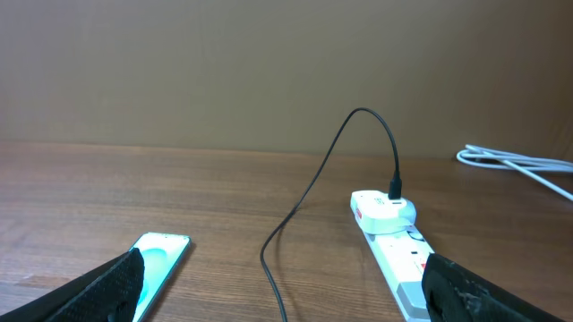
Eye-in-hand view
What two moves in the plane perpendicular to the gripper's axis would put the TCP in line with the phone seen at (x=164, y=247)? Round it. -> left 15cm; down 17cm
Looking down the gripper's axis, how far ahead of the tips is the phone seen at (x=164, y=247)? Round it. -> 21cm
